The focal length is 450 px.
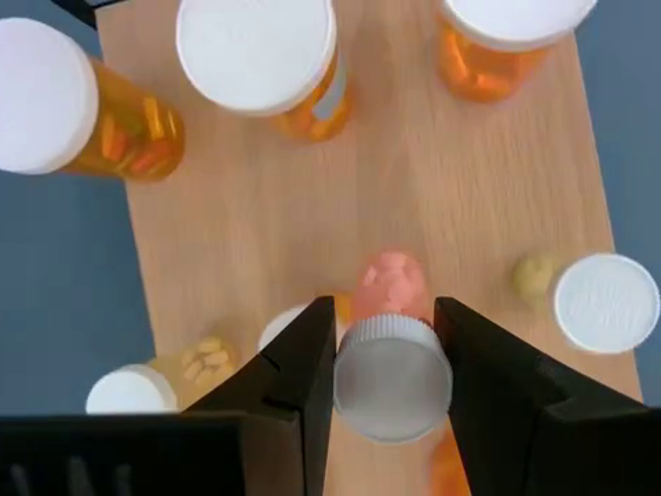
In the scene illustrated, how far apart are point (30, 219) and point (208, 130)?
5.63 inches

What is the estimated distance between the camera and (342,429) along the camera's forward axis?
0.628 feet

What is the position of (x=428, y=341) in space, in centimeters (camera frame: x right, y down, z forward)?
(1.9, 1.8, 8.7)

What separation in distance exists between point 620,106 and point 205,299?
0.212m

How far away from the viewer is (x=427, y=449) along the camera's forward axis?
185 mm

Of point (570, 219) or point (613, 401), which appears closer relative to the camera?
point (613, 401)

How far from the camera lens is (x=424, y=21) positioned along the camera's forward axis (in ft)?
0.596

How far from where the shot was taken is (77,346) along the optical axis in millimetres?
265

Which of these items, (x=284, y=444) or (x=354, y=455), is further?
(x=354, y=455)

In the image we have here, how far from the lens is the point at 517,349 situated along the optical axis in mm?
77

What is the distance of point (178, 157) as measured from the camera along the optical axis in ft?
0.655

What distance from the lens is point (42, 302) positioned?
0.882ft

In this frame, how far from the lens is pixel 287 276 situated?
19.6cm

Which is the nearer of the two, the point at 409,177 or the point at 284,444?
the point at 284,444

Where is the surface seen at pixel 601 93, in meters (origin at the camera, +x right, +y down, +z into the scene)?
(0.128, -0.074, 0.205)

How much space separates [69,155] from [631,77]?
235mm

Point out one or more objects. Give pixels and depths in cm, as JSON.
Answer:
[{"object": "shelf", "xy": [468, 207], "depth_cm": 18.2}, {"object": "white-capped bottle", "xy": [390, 379], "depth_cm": 8.7}]
